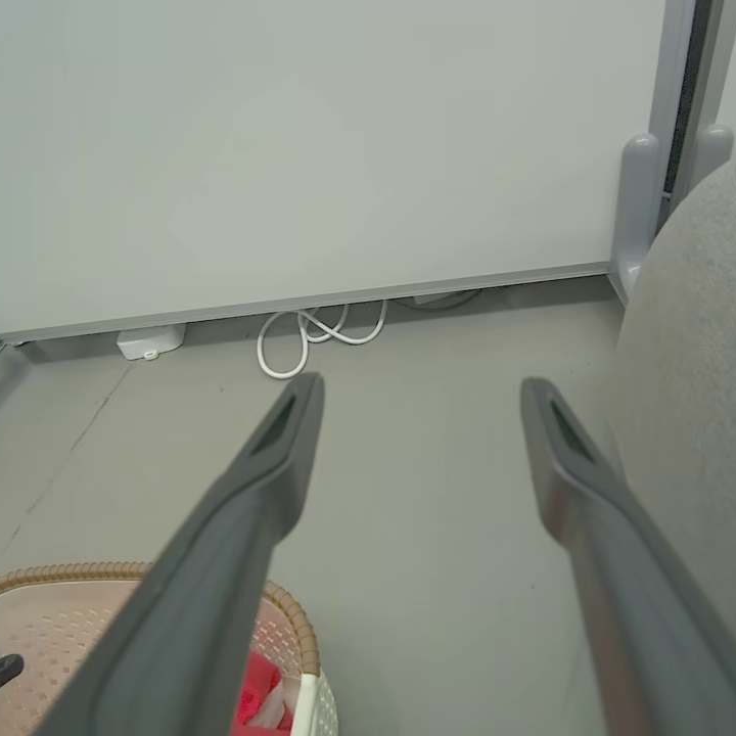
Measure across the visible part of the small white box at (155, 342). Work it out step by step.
Real size ≈ 9.5 cm
Edges: (119, 347), (182, 339)
Size in pixels = √((182 - 119)² + (347 - 339)²) = 64 px
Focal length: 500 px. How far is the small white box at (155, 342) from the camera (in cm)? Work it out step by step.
Depth = focal length × real size / size in pixels = 500 × 9.5 / 64 = 74.2 cm
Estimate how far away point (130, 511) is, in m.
0.57
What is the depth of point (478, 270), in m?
0.67
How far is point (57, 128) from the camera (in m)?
0.54
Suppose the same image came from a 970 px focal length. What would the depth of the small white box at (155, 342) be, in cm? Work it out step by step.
Depth = focal length × real size / size in pixels = 970 × 9.5 / 64 = 144.0 cm
